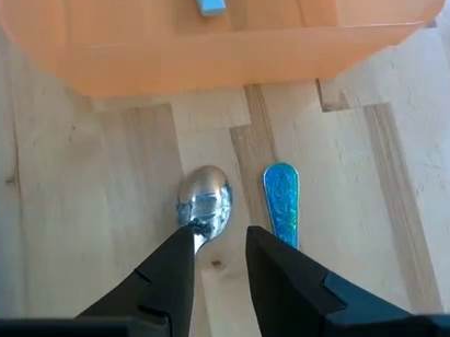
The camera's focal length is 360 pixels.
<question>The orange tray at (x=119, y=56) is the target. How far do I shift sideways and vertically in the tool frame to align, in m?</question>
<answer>Left 0.042 metres, up 0.054 metres</answer>
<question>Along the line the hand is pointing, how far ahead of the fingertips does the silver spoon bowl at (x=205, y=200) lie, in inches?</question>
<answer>3.3 inches</answer>
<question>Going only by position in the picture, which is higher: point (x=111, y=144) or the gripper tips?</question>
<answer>Point (x=111, y=144)</answer>
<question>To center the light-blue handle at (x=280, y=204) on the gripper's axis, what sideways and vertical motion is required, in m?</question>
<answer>Right 0.037 metres, down 0.024 metres</answer>
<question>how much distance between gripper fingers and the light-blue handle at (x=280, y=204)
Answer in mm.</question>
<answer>97 millimetres</answer>
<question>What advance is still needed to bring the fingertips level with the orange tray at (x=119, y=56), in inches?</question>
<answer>2.3 inches</answer>
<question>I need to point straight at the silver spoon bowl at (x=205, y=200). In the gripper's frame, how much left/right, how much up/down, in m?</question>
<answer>Left 0.005 metres, down 0.020 metres</answer>
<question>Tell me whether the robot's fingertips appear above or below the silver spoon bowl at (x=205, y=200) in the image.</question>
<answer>Below</answer>
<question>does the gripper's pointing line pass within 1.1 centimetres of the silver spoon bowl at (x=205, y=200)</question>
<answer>No</answer>
